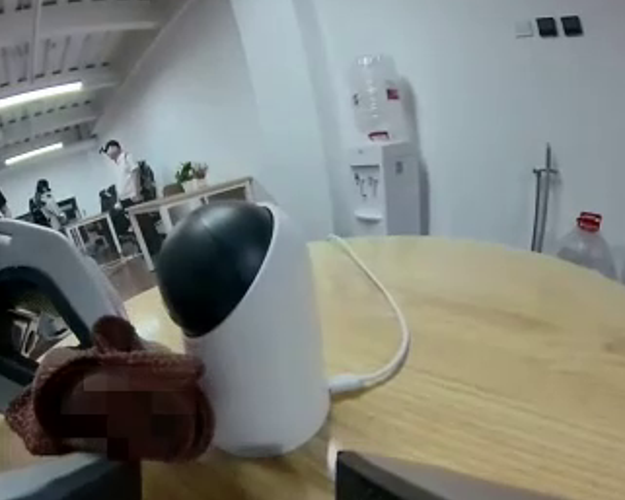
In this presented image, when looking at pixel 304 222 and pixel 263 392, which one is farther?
pixel 304 222

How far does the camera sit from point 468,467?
0.11 meters

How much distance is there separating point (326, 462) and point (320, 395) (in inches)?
1.30

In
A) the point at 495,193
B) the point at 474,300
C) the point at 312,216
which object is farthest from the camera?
the point at 312,216

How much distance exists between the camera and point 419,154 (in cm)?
177.7

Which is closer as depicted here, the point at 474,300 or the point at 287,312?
the point at 287,312

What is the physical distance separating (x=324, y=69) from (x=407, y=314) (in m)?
2.05

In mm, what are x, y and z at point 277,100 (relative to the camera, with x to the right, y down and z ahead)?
(-208, -1072, 2061)

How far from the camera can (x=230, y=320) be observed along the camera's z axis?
10.7 centimetres

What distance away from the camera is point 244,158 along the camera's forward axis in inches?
109.65

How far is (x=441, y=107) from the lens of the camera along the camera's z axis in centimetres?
161.3

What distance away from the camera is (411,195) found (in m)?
1.75

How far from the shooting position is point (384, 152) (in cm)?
159.0

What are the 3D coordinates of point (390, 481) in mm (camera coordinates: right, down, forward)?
(24, 58, 63)

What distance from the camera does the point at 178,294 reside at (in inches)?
4.21

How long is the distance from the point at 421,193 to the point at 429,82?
624 millimetres

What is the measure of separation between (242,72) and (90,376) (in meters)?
2.89

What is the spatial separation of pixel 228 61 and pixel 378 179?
186.2 cm

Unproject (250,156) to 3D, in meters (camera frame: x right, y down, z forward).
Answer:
(-0.551, -0.889, 2.731)

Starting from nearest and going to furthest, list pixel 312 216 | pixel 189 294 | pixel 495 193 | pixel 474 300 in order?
pixel 189 294 → pixel 474 300 → pixel 495 193 → pixel 312 216

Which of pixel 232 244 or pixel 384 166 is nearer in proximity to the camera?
pixel 232 244

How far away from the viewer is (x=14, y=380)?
0.222 ft

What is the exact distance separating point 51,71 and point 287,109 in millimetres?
4103
